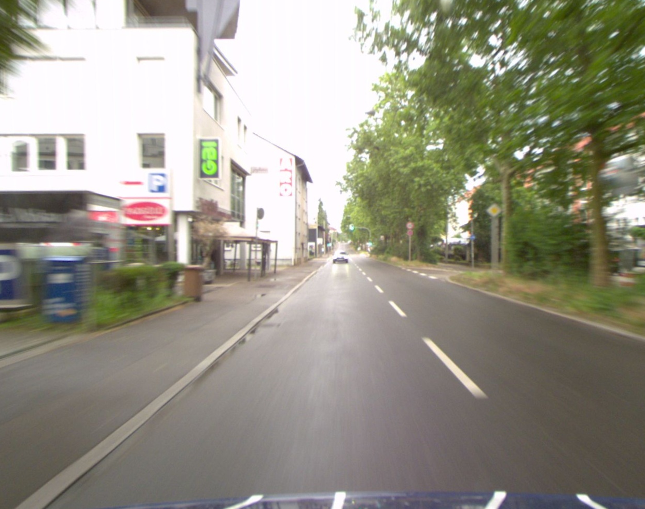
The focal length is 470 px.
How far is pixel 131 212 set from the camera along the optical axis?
45.7 feet

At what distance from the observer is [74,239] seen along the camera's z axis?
8.69 meters

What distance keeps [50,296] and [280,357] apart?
179 inches

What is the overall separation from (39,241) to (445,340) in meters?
7.52

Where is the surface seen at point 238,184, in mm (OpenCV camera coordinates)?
(-5173, -4369, 29916)

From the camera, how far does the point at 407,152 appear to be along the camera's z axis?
33.2 metres

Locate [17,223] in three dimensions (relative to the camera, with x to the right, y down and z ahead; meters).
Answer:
(-5.40, -0.56, 8.68)

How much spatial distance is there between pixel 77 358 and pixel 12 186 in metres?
16.8

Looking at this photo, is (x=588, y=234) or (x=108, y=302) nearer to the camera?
(x=108, y=302)

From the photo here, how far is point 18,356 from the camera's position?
24.4 ft

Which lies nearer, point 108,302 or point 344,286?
point 108,302

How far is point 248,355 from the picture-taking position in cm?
796

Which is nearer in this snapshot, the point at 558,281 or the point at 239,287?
the point at 558,281

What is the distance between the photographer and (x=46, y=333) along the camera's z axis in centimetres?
887

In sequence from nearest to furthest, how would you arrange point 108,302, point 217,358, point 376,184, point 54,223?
point 217,358, point 54,223, point 108,302, point 376,184

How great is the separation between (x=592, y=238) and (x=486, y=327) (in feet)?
18.0

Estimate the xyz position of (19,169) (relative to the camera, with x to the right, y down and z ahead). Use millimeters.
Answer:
(-14585, -4108, 23609)

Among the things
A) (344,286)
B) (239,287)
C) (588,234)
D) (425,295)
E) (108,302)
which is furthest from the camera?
(344,286)

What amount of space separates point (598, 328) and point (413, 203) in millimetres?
34778

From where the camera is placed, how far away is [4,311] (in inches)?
346

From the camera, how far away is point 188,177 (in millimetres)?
20077

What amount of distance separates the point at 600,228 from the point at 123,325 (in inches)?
444

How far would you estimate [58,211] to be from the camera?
28.5 ft
